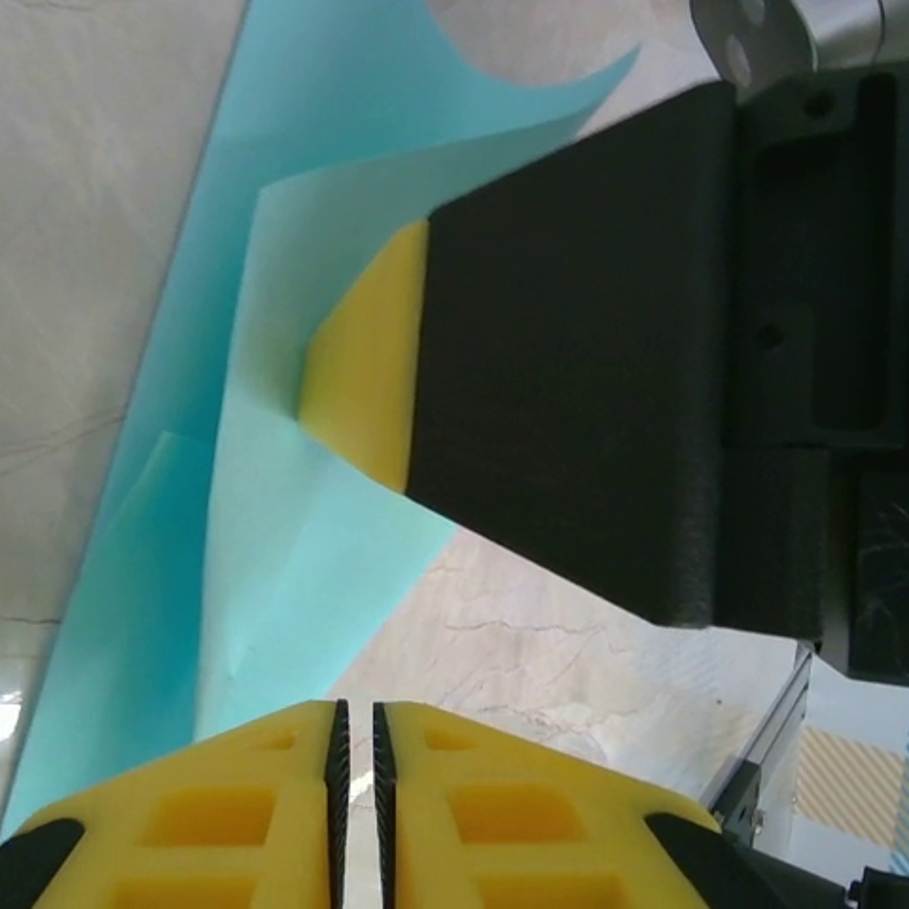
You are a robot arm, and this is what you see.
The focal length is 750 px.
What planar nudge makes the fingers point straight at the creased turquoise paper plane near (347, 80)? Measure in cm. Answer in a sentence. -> Move 0.2 centimeters left and 7.5 centimeters up.
